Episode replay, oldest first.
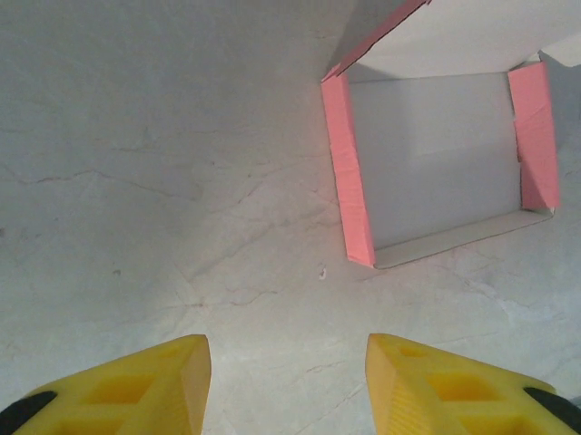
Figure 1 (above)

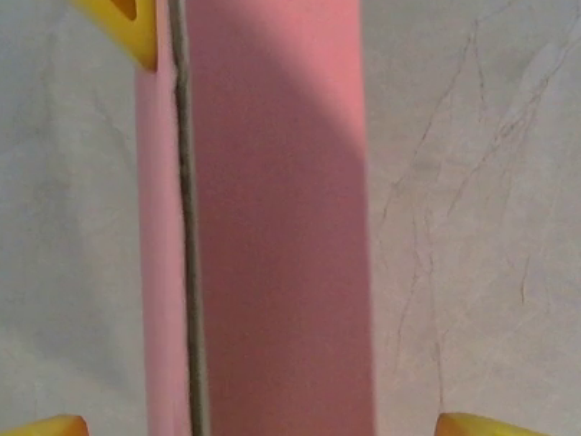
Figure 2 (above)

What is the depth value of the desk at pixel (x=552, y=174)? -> about 0.226m
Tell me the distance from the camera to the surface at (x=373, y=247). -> about 0.235m
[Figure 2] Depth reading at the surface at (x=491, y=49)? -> about 0.241m
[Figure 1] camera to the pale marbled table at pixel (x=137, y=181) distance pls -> about 0.210m
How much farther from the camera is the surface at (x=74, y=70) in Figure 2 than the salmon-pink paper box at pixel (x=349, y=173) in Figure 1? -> 0.040m
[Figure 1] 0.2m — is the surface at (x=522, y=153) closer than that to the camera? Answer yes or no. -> no
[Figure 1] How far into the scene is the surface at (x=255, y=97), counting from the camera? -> about 0.234m
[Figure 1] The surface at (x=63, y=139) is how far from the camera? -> about 0.194m
